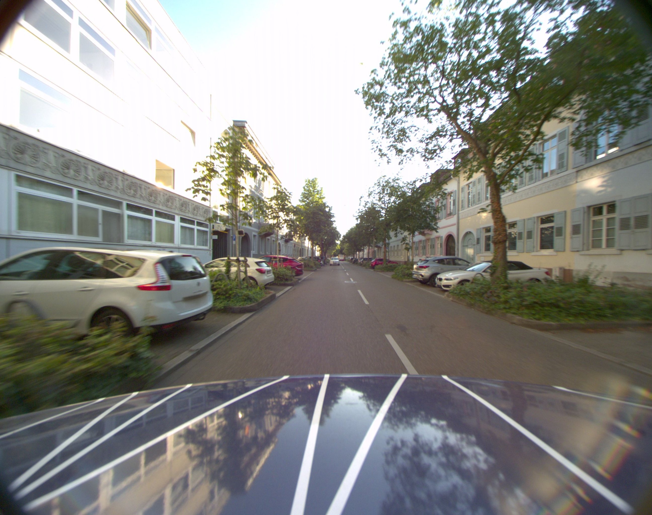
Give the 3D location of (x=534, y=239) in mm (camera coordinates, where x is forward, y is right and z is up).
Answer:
(12796, 11570, 1163)

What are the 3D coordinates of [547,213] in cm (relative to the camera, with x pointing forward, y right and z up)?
(1201, 1157, 245)

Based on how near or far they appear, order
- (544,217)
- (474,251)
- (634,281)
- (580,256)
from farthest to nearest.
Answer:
(474,251)
(544,217)
(580,256)
(634,281)

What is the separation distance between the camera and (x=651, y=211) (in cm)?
802

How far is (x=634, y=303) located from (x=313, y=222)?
812 inches

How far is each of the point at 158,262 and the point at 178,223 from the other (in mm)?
10968

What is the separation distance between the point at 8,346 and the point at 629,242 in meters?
15.7

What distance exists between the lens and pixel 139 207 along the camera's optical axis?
10648 millimetres

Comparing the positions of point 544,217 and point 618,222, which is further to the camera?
point 544,217

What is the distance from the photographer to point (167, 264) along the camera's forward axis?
4.05m

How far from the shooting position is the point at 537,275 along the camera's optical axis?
9.40 metres

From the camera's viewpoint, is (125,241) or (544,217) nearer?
(125,241)

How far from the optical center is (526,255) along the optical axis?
43.7 ft

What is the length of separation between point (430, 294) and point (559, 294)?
4408 mm

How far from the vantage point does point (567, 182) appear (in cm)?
1096

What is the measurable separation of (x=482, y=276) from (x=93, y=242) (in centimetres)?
1541

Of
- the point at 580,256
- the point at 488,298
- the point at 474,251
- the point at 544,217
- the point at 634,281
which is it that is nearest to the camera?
the point at 488,298

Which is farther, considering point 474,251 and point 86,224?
point 474,251

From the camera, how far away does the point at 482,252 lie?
17.5 m

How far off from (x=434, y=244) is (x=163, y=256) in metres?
25.1

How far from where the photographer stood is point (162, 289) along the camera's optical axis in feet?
12.3

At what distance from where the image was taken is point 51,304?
3.51 m

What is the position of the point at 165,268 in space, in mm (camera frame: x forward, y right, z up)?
(3933, -2772, -153)
